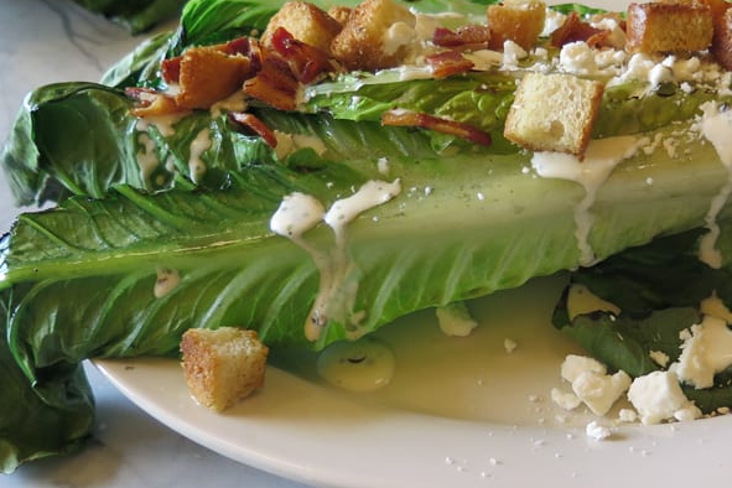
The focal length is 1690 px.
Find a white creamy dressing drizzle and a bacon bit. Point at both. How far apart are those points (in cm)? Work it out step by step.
White creamy dressing drizzle: pixel (731, 157), depth ≈ 38.9 cm
Bacon bit: pixel (436, 125), depth ≈ 39.5 cm
Offset in the image plane ≈ 6.9 cm
Depth offset = 39.5 - 38.9 = 0.6 cm
Total distance = √(offset in the image plane² + depth offset²) = √(6.9² + 0.6²) = 6.9 cm
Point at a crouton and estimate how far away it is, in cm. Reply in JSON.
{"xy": [554, 112], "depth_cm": 38.6}
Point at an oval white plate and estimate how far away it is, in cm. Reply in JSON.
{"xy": [544, 461], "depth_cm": 35.6}
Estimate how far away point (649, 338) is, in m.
0.392
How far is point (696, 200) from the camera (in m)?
0.393
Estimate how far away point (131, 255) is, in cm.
38.9
